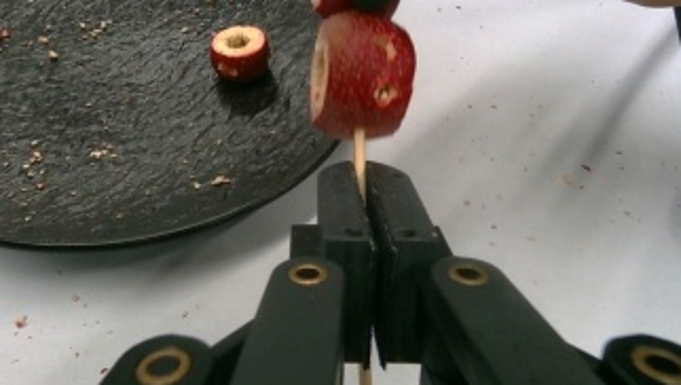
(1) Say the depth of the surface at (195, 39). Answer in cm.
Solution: 24.2 cm
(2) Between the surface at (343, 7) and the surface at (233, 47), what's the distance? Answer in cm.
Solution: 13.6 cm
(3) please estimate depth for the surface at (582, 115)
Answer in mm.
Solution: 253 mm
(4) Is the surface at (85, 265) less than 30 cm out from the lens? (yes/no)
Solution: Yes
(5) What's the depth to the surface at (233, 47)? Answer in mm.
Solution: 219 mm
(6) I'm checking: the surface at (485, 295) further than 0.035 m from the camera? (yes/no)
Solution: Yes
